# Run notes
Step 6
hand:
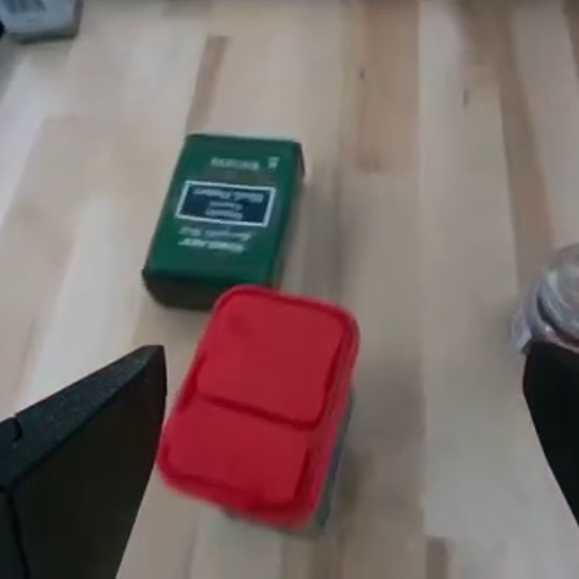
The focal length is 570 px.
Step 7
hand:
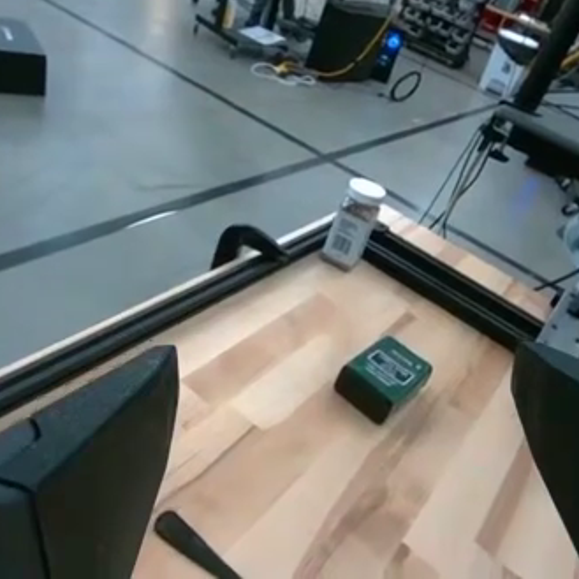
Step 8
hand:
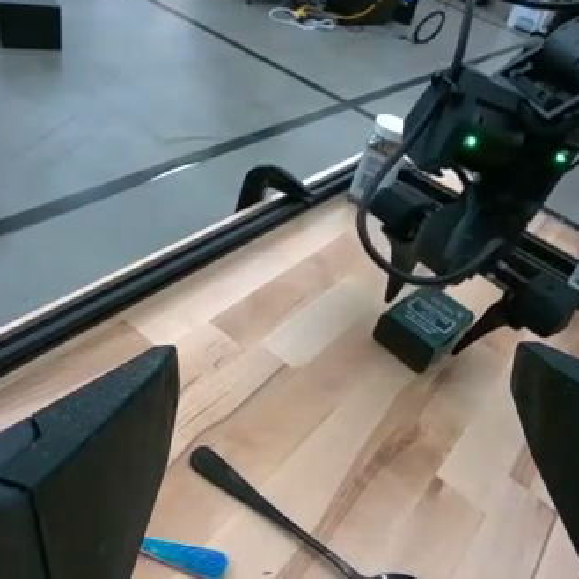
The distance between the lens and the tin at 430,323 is 50.9 centimetres.
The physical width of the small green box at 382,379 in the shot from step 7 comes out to 6.2 centimetres.
